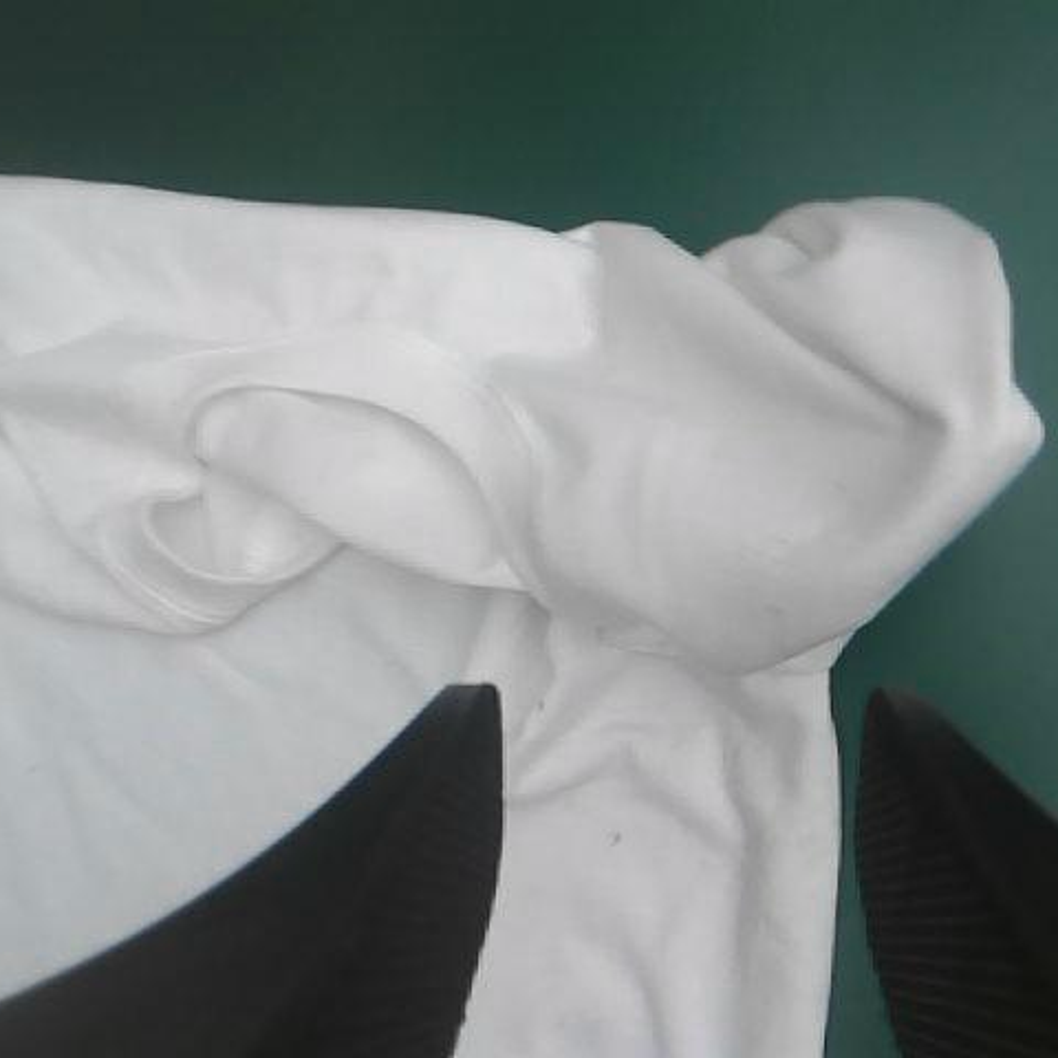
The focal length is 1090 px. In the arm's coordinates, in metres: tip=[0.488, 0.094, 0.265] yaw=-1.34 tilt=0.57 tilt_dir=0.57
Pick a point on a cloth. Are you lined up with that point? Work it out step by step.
Cloth: at (309, 463)
Spot straight below the gripper: (794, 713)
Gap right in the image ≈ -0.138 m
Gap up in the image ≈ 0.066 m
Image right, in the arm's axes = (cos(yaw), sin(yaw)) = (cos(-1.34), sin(-1.34)) = (0.229, -0.973)
Image up, in the arm's axes = (-sin(yaw), cos(yaw)) = (0.973, 0.229)
Move = gap right · image right + gap up · image up = -0.138 · (0.229, -0.973) + 0.066 · (0.973, 0.229) = (0.033, 0.149) m
New position = tip + move = (0.488, 0.094) + (0.033, 0.149) = (0.521, 0.243) m
Distance to move = √(0.033² + 0.149²) = 0.153 m
Lined up (within 0.02 m)? 0.153 ≥ 0.02, so no
